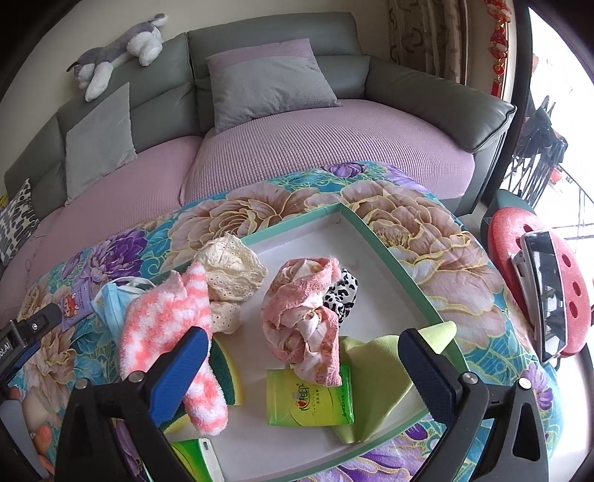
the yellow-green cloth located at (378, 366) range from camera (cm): 14
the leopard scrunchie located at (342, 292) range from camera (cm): 20
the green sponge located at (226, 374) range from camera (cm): 16
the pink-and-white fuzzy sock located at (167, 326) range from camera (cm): 14
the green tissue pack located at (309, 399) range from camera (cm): 14
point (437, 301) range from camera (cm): 19
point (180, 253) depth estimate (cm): 29
